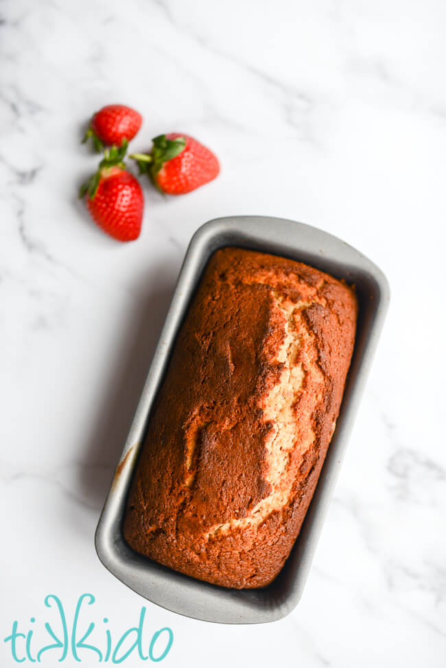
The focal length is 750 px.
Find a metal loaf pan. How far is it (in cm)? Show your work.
Pixel: (307, 540)
Edges: (186, 614), (307, 227)
Apparent size = sqrt((307 - 186)**2 + (614 - 227)**2) = 405 px
Physical size ~ 24.2 cm
Depth = focal length * physical size / apparent size = 750 * 24.2 / 405 = 44.8 cm
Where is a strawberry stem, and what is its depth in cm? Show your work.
Pixel: (103, 167)
Edges: (81, 197), (127, 141)
Apparent size = sqrt((127 - 81)**2 + (197 - 141)**2) = 72 px
Physical size ~ 4.7 cm
Depth = focal length * physical size / apparent size = 750 * 4.7 / 72 = 49.0 cm
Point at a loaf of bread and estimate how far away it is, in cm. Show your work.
Pixel: (241, 420)
Edges: (195, 577), (291, 261)
Apparent size = sqrt((291 - 195)**2 + (577 - 261)**2) = 330 px
Physical size ~ 18.9 cm
Depth = focal length * physical size / apparent size = 750 * 18.9 / 330 = 43.0 cm
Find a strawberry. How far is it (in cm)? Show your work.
Pixel: (115, 197)
Edges: (106, 150), (123, 241)
Apparent size = sqrt((123 - 106)**2 + (241 - 150)**2) = 93 px
Physical size ~ 6.0 cm
Depth = focal length * physical size / apparent size = 750 * 6.0 / 93 = 48.4 cm
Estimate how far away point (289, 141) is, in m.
0.512
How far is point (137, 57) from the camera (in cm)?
51.2
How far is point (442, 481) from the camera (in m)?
0.505
